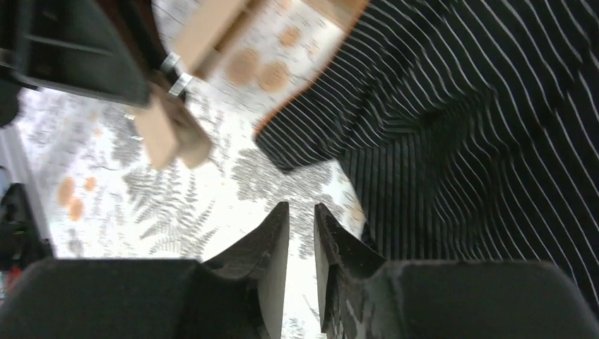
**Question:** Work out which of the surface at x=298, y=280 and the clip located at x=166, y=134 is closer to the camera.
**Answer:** the clip located at x=166, y=134

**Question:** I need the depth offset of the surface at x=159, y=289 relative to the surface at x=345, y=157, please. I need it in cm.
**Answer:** -19 cm

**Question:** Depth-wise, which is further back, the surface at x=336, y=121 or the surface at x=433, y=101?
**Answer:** the surface at x=336, y=121

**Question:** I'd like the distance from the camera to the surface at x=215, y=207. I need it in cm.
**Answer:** 28 cm

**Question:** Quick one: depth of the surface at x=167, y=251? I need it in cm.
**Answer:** 30 cm

